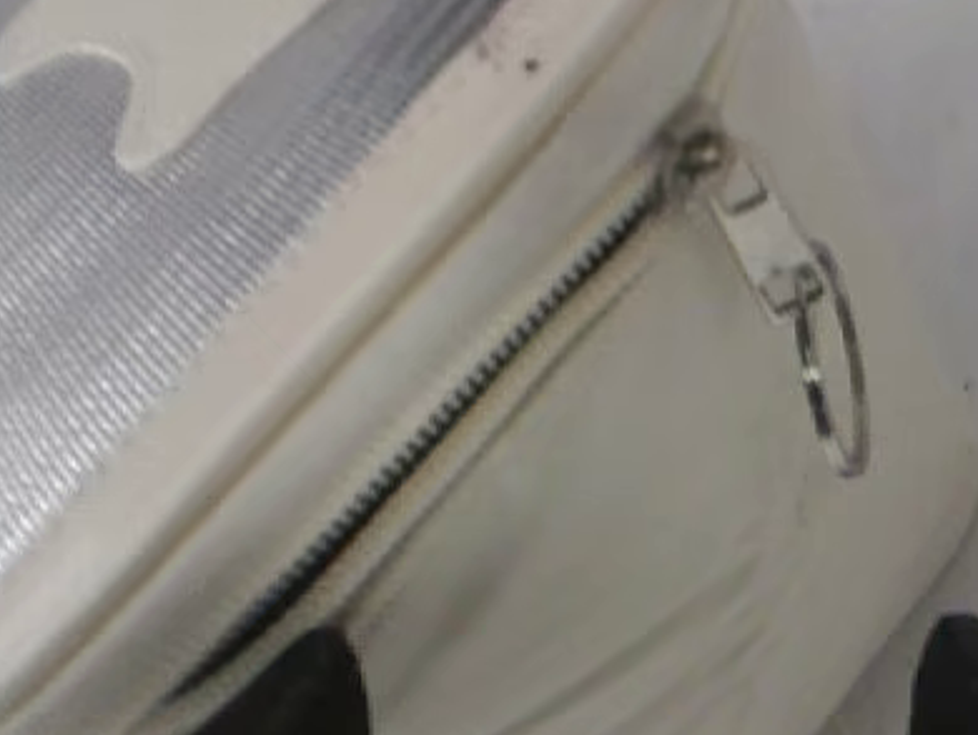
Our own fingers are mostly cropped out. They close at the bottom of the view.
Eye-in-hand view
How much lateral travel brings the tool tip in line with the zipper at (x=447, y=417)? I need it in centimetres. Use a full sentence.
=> The left-right offset of the zipper at (x=447, y=417) with respect to the end effector is 2 centimetres to the left.
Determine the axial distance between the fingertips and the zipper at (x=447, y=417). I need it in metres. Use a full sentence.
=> The fingertips would draw level with the zipper at (x=447, y=417) after a forward move of 0.01 metres.
